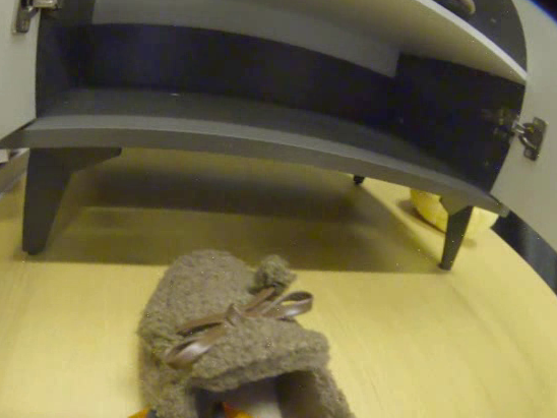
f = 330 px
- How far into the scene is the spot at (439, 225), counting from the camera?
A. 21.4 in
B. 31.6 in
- A.
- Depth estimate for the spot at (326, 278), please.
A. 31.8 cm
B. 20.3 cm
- A.
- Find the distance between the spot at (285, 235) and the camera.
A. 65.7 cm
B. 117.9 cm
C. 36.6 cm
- C.
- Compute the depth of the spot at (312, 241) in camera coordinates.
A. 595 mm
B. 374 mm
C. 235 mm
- B.
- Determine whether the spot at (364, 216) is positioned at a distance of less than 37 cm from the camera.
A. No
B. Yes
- A.
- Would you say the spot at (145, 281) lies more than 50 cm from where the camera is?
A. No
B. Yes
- A.
